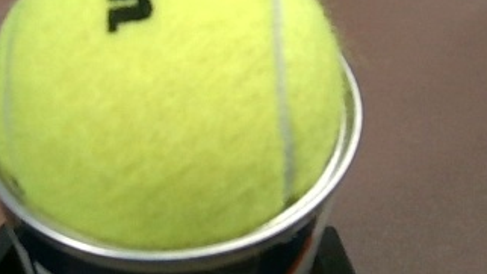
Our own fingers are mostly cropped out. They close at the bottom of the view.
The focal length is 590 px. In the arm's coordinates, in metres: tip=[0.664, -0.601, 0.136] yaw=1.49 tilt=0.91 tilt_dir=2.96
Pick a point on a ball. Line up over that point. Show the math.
Ball: pixel (165, 85)
Going straight down, the gripper lands at: (169, 272)
Error right in the image ≈ -0.007 m
Error up in the image ≈ -0.018 m, ignoring height (the point only appears above the landing spot because of the viewpoint)
Image right, in the arm's axes = (cos(yaw), sin(yaw)) = (cos(1.49), sin(1.49)) = (0.081, 0.997)
Image up, in the arm's axes = (-sin(yaw), cos(yaw)) = (-0.997, 0.081)
Move = error right × image right + error up × image up = -0.007 × (0.081, 0.997) + (-0.018) × (-0.997, 0.081) = (0.017, -0.008) m
New position = tip + move = (0.664, -0.601) + (0.017, -0.008) = (0.681, -0.609) m
Length of the move = √(0.017² + (-0.008)²) = 0.019 m
Lined up already (within 0.02 m)? 0.019 < 0.02, so yes
